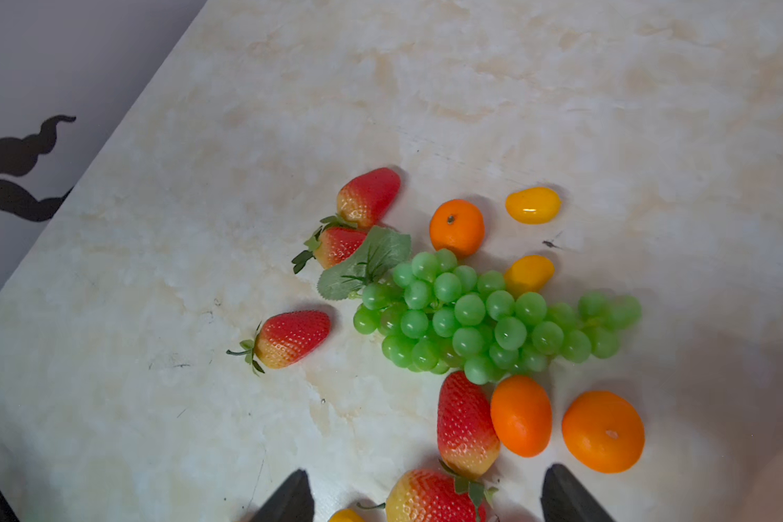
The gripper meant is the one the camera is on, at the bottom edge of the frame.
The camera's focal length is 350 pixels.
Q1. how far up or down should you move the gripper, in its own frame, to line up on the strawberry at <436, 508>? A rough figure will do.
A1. down 0.12 m

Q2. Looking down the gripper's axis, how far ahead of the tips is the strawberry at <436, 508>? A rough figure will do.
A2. 0.07 m

